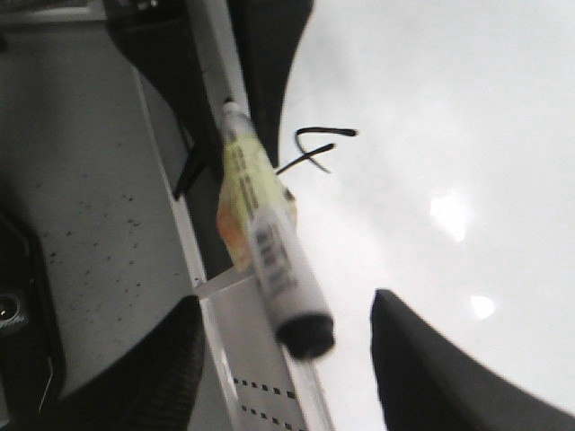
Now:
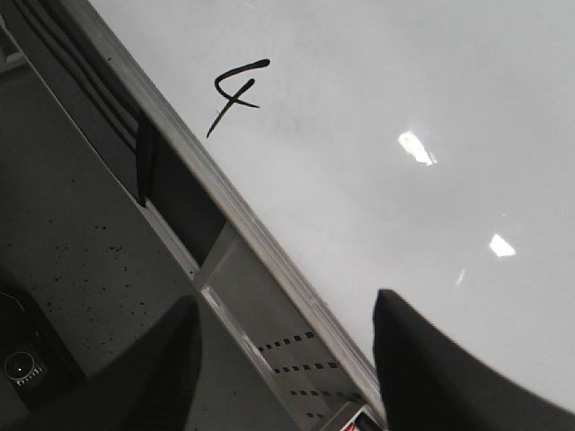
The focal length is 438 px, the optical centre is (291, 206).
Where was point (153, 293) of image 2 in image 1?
[152, 278]
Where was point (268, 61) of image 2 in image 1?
[355, 132]
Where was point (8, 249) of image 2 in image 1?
[36, 188]
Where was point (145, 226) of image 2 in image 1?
[168, 212]
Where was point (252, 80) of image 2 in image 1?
[333, 145]
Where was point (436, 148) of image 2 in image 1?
[496, 284]
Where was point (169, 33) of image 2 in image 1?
hidden
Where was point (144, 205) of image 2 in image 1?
[177, 198]
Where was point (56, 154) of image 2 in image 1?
[112, 116]
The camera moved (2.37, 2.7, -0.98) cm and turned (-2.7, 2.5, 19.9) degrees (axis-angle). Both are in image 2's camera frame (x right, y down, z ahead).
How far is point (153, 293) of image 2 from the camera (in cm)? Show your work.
Match in image 1: (152, 278)
Lens distortion: small
Without the rotation = (152, 278) rotated by (2.7, -2.5, -19.9) degrees = (162, 305)
Shift in y = 305 - 293 = 12 px
Pixels from centre = 305 - 206 = 99 px
Depth = (focal length * move down - pixels from centre * move ahead) / shift = (438 * 2.7 - 99 * (-0.98)) / 12 = (1182.6 - (-97.02)) / 12 = 1279.62 / 12 = 106.6 cm
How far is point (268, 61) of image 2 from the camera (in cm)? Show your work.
Match in image 1: (355, 132)
Lens distortion: small
Without the rotation = (355, 132) rotated by (2.7, -2.5, -19.9) degrees = (304, 97)
Shift in x = 304 - 268 = 36 px
Pixels from centre = 304 - 291 = 13 px
Depth = (focal length * move right - pixels from centre * move ahead) / shift = (438 * 2.37 - 13 * (-0.98)) / 36 = (1038.06 - (-12.74)) / 36 = 1050.8 / 36 = 29.2 cm
